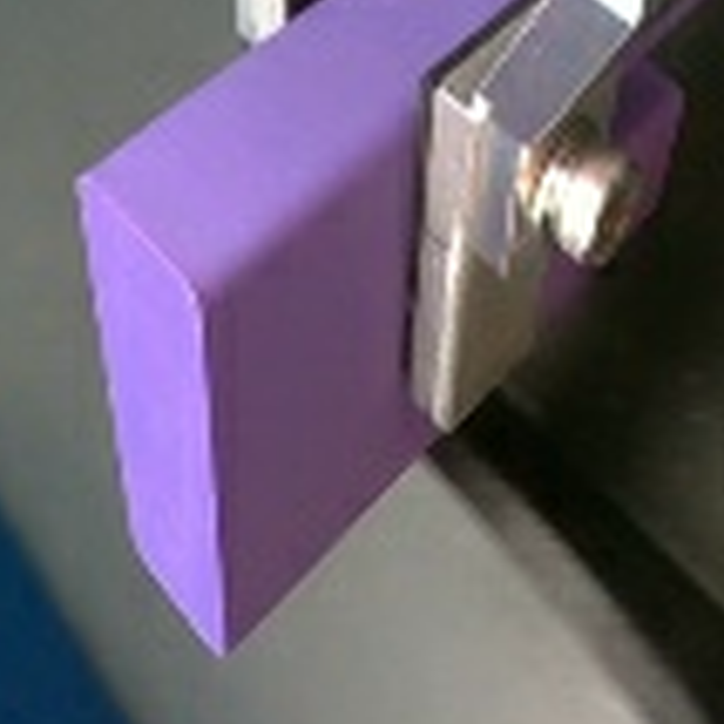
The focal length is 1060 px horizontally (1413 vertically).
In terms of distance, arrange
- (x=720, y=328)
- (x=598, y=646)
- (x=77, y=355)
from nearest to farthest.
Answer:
(x=598, y=646) < (x=720, y=328) < (x=77, y=355)

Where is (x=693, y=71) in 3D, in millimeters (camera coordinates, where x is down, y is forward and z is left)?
(-41, 210, -63)

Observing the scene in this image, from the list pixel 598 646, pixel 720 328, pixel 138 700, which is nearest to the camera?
pixel 598 646

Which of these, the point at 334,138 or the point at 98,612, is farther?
the point at 98,612

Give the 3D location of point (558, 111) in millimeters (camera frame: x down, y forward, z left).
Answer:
(-20, 114, -21)

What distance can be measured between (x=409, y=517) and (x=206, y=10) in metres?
0.118

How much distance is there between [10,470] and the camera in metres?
0.312

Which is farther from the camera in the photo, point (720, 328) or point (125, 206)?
point (720, 328)

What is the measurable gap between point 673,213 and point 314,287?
0.359ft

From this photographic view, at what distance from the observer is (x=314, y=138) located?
122 millimetres

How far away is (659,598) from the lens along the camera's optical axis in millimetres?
174

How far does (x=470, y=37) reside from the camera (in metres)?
0.131

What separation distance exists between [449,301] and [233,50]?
16.1 cm

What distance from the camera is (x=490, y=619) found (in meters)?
0.229

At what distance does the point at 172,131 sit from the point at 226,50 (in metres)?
0.163

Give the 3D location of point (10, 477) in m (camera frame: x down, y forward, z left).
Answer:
(0.026, 0.312, 0.105)

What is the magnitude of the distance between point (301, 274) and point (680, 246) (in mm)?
111

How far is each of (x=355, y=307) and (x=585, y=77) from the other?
0.035 meters

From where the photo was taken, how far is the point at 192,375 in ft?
0.385

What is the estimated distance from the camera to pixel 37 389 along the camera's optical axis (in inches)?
12.17

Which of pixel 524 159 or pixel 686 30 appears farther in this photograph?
pixel 686 30

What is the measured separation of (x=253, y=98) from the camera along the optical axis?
0.414 ft

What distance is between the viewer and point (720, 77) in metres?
0.208
